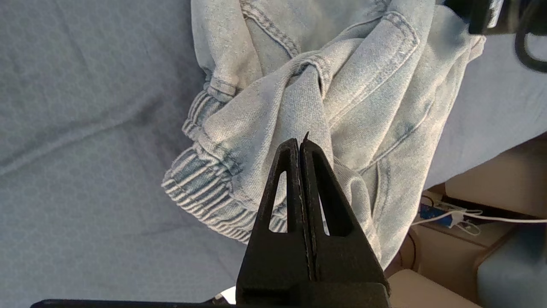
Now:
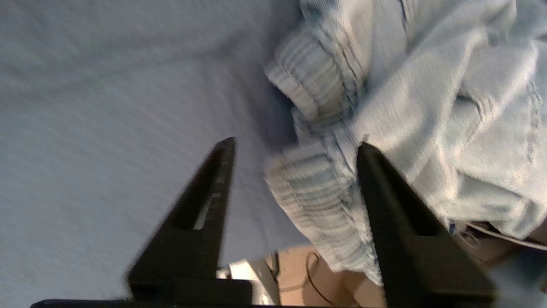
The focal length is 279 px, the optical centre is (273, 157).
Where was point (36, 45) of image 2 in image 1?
out of view
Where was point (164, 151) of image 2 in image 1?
[108, 210]
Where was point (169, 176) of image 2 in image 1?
[117, 230]
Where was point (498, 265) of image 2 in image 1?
[500, 248]
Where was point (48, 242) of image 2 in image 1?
out of view
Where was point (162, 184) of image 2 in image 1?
[112, 238]
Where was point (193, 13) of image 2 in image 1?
[108, 95]
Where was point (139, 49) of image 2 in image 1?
[67, 132]
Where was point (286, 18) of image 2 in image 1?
[191, 80]
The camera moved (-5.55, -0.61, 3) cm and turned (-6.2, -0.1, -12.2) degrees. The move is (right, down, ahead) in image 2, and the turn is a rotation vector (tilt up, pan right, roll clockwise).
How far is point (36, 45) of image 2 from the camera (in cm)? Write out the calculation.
In image 1: out of view, so can't triangulate
Depth by eye ≈ 13.4 cm
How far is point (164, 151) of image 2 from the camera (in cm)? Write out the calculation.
In image 1: (108, 210)
Lens distortion: small
Without the rotation = (108, 210) rotated by (6.2, 0.1, 12.2) degrees = (106, 144)
Shift in x = 106 - 164 = -58 px
Pixels from centre = 106 - 273 = -167 px
Depth = (focal length * move right - pixels from centre * move ahead) / shift = (279 * (-5.55) - (-167) * 3) / (-58) = (-1548.45 - (-501)) / (-58) = -1047.45 / (-58) = 18.1 cm
